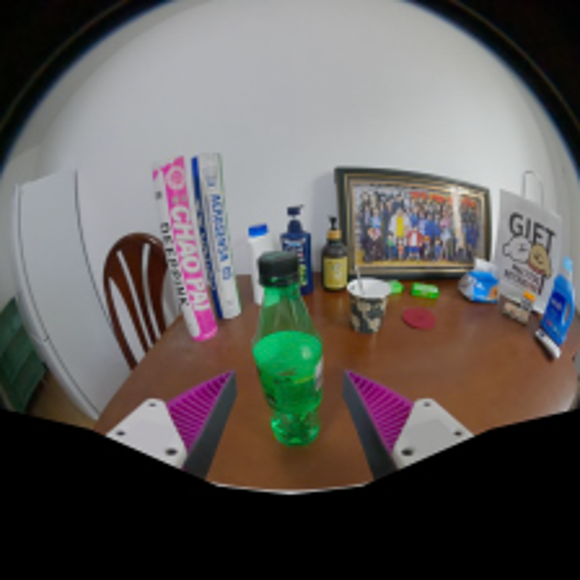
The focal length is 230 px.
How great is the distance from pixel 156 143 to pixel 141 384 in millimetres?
829

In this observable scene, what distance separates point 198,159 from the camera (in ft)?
1.271

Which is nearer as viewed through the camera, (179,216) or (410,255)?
(179,216)

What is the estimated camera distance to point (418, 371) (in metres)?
0.338

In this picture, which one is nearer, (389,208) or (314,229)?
(389,208)

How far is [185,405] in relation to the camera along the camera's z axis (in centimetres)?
10.0

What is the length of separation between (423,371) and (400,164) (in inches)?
24.89

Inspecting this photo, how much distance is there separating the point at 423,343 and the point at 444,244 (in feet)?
1.375

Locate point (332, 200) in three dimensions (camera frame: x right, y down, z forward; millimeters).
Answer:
(136, -284, 682)

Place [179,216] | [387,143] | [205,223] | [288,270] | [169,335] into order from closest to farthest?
[288,270]
[179,216]
[205,223]
[169,335]
[387,143]

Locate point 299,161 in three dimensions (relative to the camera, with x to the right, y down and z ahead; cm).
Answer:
(2.7, -40.4, 63.8)

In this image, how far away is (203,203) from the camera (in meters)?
0.428

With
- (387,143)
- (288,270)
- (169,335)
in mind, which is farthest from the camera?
(387,143)

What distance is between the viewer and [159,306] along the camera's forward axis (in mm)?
725

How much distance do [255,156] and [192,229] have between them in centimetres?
40.1

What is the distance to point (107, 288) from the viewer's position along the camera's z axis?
67.6 centimetres

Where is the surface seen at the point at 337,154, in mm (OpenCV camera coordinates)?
(150, -428, 615)

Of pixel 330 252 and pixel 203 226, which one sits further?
pixel 330 252

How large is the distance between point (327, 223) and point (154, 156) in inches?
28.36

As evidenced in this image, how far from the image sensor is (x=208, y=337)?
480mm

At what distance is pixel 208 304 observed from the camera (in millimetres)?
470

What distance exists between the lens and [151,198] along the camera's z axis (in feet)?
2.344

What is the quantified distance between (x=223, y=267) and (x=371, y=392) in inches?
17.40
